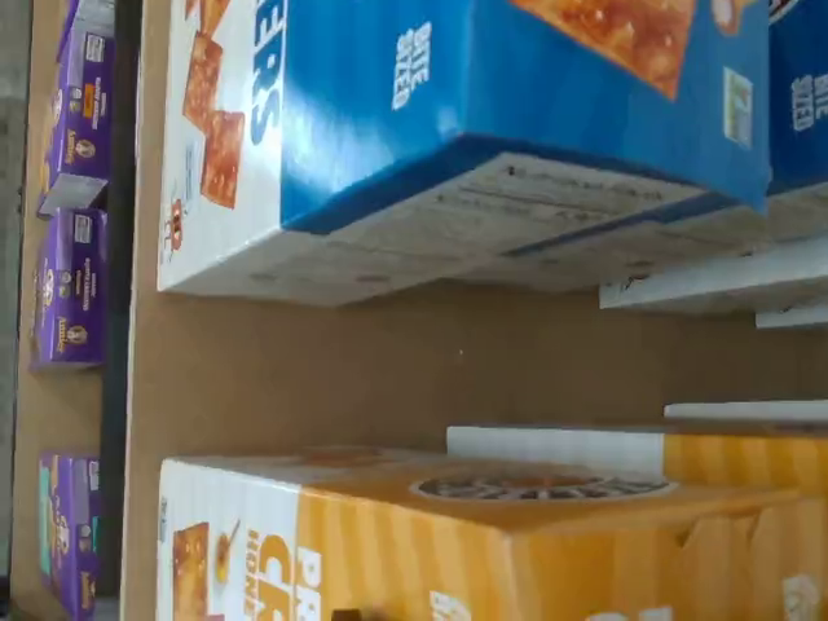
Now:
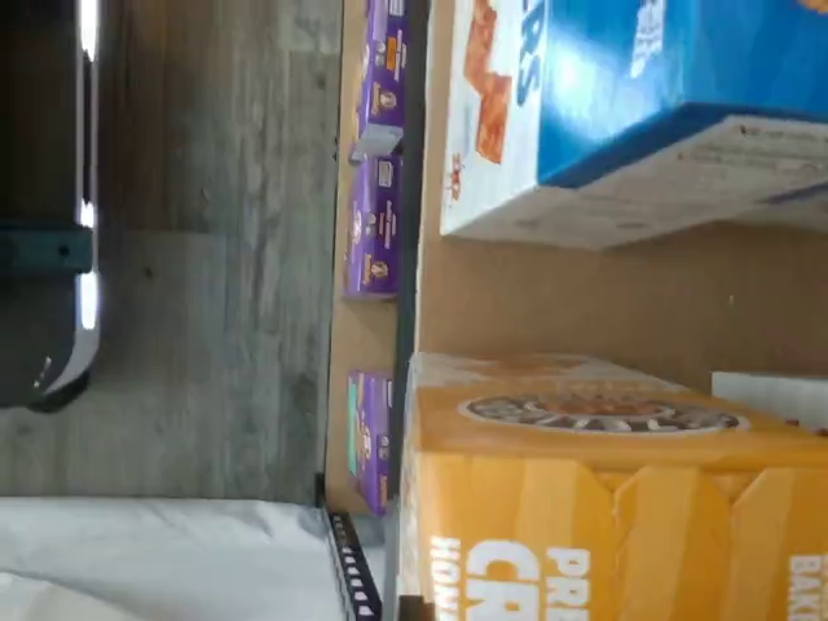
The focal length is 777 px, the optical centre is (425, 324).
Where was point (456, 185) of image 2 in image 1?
[176, 234]
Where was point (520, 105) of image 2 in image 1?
[256, 143]
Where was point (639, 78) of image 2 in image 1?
[403, 110]
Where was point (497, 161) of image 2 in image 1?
[229, 204]
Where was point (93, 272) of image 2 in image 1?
out of view
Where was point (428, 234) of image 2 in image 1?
[142, 291]
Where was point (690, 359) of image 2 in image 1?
[426, 415]
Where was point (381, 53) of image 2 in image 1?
[76, 100]
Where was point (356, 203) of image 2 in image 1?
[47, 262]
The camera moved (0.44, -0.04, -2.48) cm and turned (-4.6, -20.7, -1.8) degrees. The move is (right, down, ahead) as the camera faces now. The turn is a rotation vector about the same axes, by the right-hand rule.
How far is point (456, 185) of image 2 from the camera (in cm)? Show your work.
Same point in image 1: (176, 234)
Lens distortion: small
Corrected for the turn = (176, 234) rotated by (4.6, 20.7, 1.8) degrees = (467, 172)
Disparity in y = 172 − 185 = -13 px
Pixels from centre = 172 − 324 = -152 px
Depth = (focal length × move down − pixels from centre × move ahead) ÷ disparity = (777 × (-0.04) − (-152) × (-2.48)) ÷ (-13) = (-31.08 − 376.96) ÷ (-13) = -408.04 ÷ (-13) = 31.4 cm
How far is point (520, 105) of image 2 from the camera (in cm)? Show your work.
Same point in image 1: (256, 143)
Lens distortion: small
Corrected for the turn = (256, 143) rotated by (4.6, 20.7, 1.8) degrees = (547, 77)
Disparity in y = 77 − 105 = -28 px
Pixels from centre = 77 − 324 = -247 px
Depth = (focal length × move down − pixels from centre × move ahead) ÷ disparity = (777 × (-0.04) − (-247) × (-2.48)) ÷ (-28) = (-31.08 − 612.56) ÷ (-28) = -643.64 ÷ (-28) = 23.0 cm
